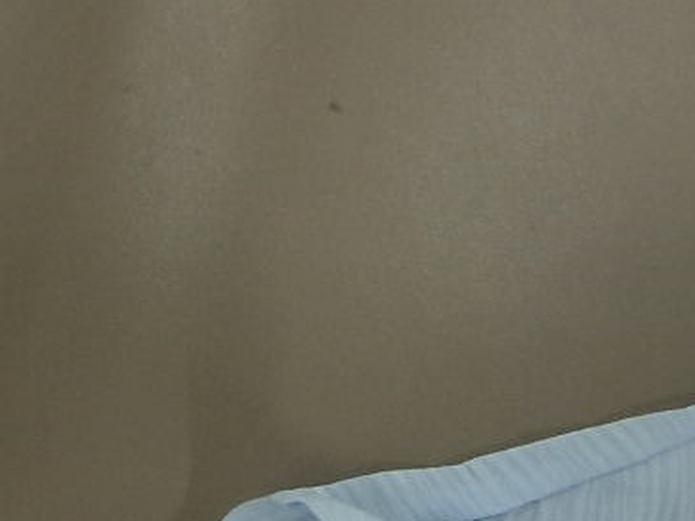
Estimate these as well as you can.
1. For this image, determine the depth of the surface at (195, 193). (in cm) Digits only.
24.2
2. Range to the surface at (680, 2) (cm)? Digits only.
32.7
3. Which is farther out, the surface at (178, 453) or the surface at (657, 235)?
surface at (657, 235)
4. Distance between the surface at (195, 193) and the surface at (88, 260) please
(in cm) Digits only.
3.5
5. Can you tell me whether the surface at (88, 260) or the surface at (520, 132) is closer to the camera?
surface at (88, 260)
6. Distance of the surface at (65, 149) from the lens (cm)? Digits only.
23.3
